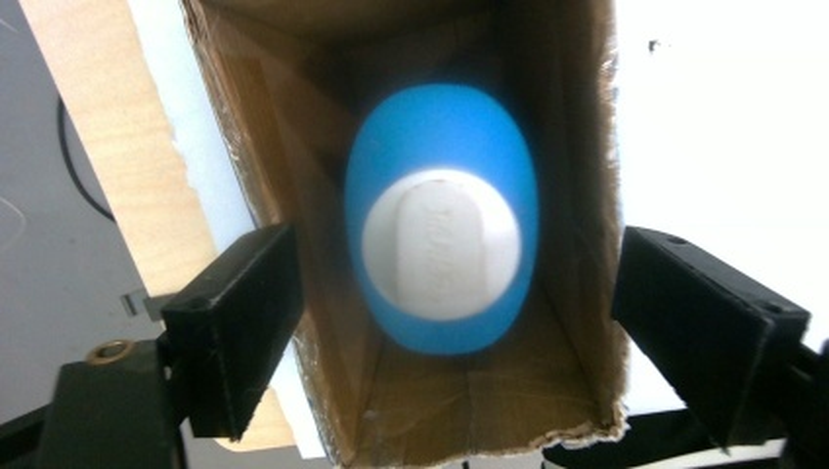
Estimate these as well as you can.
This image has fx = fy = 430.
sensor-to-white cap distance = 92 millimeters
the white cap breadth = 35 millimeters
